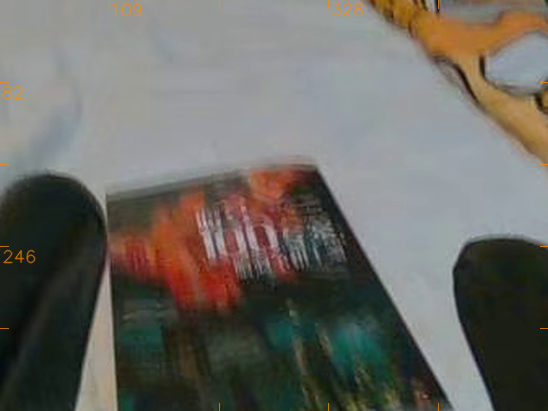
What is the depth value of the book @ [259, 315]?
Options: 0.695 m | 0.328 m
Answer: 0.328 m
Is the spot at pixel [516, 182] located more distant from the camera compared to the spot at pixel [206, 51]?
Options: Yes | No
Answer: No
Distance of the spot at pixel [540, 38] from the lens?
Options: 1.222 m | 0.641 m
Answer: 0.641 m
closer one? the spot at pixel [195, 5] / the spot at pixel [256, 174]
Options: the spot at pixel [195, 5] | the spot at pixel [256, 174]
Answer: the spot at pixel [256, 174]
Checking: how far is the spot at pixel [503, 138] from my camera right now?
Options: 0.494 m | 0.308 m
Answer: 0.494 m
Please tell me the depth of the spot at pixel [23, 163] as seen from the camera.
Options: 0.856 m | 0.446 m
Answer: 0.446 m
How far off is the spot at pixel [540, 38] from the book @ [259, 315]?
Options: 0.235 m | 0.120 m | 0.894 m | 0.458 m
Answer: 0.458 m
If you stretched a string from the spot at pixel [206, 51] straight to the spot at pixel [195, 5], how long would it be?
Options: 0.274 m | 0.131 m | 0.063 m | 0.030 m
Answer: 0.131 m
